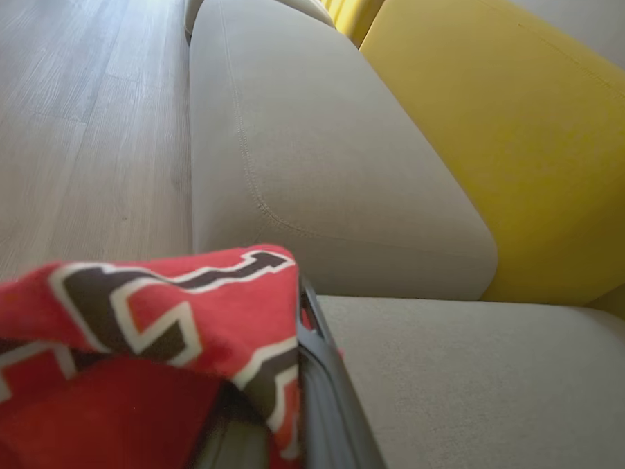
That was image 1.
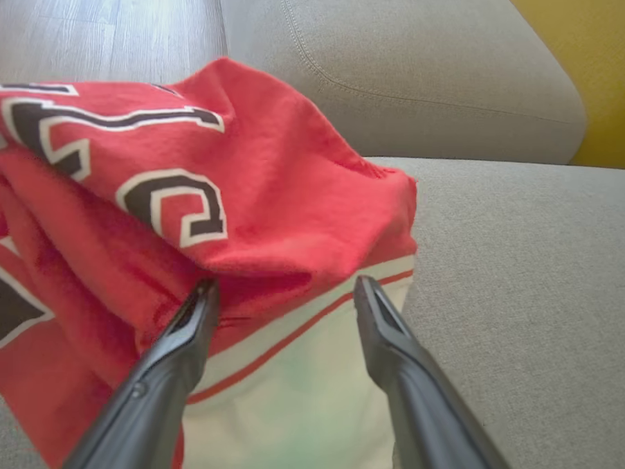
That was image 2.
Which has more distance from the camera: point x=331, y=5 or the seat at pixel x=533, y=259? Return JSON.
{"value": "point x=331, y=5"}
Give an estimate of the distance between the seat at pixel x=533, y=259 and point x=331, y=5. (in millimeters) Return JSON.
{"value_mm": 453}
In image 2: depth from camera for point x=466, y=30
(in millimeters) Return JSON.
{"value_mm": 602}
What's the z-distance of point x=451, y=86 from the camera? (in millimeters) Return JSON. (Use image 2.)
{"value_mm": 510}
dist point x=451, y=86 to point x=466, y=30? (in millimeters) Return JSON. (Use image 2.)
{"value_mm": 176}
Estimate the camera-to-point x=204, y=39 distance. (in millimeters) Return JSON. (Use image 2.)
{"value_mm": 946}
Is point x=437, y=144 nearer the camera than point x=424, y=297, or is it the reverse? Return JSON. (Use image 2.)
{"value": "point x=424, y=297"}
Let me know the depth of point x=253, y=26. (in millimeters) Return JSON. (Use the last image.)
{"value_mm": 526}
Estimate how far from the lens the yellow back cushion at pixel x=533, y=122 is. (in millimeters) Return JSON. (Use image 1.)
{"value_mm": 682}
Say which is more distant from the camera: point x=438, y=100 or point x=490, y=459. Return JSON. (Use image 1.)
{"value": "point x=438, y=100"}
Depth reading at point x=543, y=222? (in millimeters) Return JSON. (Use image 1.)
{"value_mm": 641}
